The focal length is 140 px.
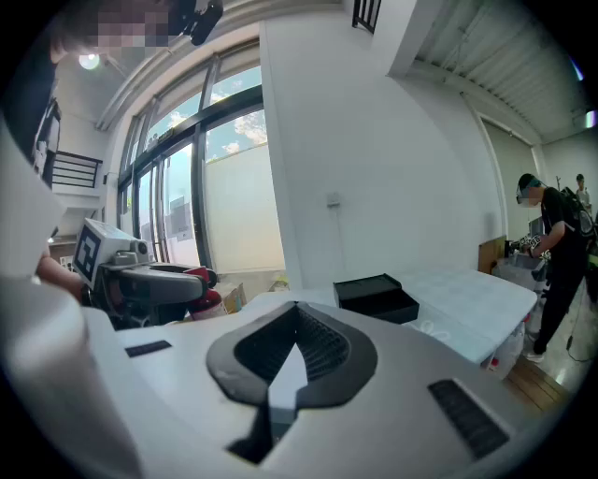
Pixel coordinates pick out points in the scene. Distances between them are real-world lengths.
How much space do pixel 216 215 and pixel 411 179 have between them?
5.735ft

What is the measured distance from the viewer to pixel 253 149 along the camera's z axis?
1250mm

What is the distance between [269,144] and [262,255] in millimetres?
936

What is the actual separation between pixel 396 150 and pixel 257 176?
118.4cm

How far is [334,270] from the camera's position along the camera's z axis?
90.2 centimetres

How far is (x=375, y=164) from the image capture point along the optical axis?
829 millimetres

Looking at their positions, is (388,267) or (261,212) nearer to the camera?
(388,267)

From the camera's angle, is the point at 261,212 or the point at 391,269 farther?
the point at 261,212

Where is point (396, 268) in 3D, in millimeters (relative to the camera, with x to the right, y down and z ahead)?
(670, 220, 849)

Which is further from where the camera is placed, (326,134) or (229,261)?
(229,261)

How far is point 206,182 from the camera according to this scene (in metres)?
1.341

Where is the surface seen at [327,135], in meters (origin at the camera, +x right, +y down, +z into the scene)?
(0.197, -0.704, 0.854)

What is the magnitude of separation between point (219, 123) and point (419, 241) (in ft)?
7.600

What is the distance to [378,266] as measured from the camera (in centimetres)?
86.4

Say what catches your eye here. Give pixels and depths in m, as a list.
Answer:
- black box (377, 297): 0.457 m

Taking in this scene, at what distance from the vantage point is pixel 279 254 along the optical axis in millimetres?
1263

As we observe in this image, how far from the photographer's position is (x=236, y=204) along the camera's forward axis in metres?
1.298

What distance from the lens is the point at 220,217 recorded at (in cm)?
133.3
